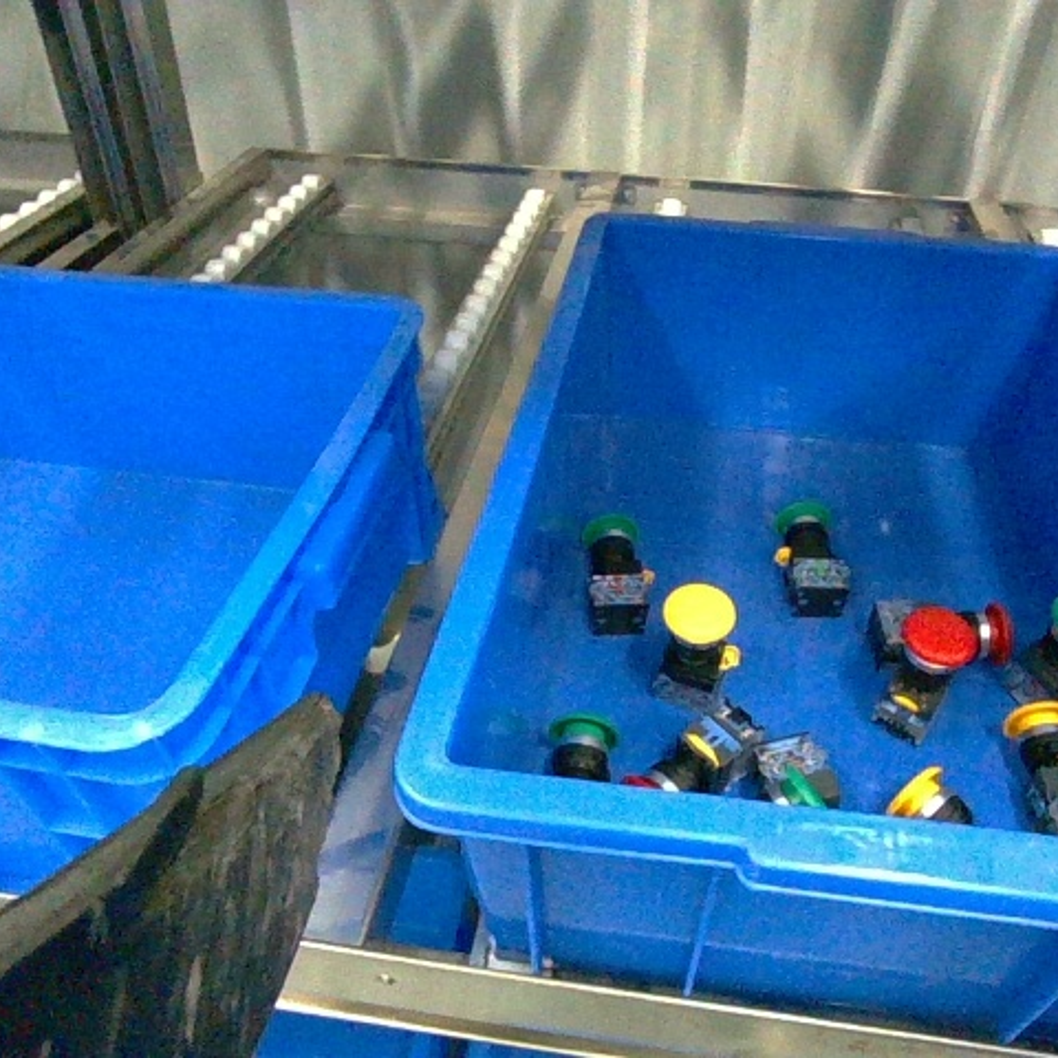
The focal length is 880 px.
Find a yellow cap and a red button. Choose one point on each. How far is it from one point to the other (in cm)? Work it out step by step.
Yellow cap: at (702, 616), depth ≈ 50.6 cm
Red button: at (935, 633), depth ≈ 50.3 cm
Difference in the image plane ≈ 13.4 cm
Depth difference = 50.6 − 50.3 = 0.3 cm
Distance = √(difference in the image plane² + depth difference²) = √(13.4² + 0.3²) = 13.4 cm
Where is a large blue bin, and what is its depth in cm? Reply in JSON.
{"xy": [173, 512], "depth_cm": 63.5}
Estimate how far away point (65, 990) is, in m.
0.061
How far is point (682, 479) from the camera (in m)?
0.688
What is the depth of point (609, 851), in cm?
28.6
